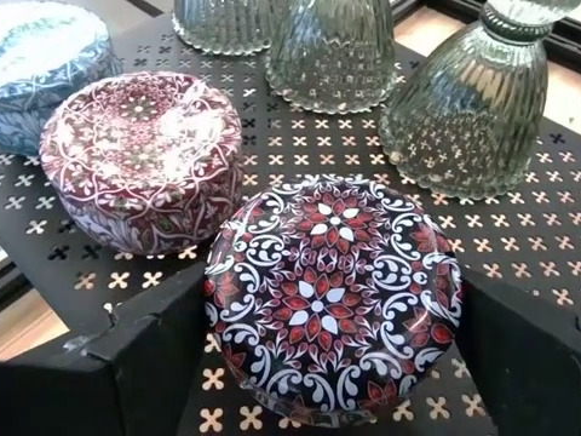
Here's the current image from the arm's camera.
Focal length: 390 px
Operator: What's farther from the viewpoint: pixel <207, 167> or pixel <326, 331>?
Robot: Pixel <207, 167> is further away.
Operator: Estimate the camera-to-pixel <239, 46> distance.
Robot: It's roughly 20.2 centimetres from the lens.
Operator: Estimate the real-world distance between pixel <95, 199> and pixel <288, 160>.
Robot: Estimated: 7.9 centimetres.
